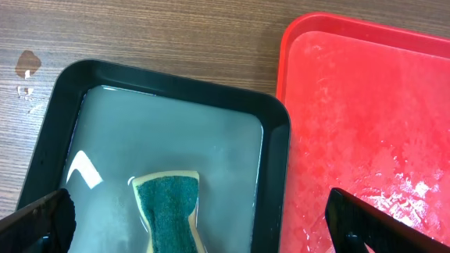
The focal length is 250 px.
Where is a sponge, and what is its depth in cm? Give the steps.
Location: (169, 211)
Edges: (141, 216), (197, 210)
Apparent size = √((197 − 141)² + (216 − 210)²) = 56 px
Actual size ≈ 4.3 cm
Distance from the camera = focal length × actual size / apparent size = 250 × 4.3 / 56 = 19.2 cm
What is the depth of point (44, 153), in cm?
19.1
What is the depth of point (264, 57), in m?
0.266
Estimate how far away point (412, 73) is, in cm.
27.8
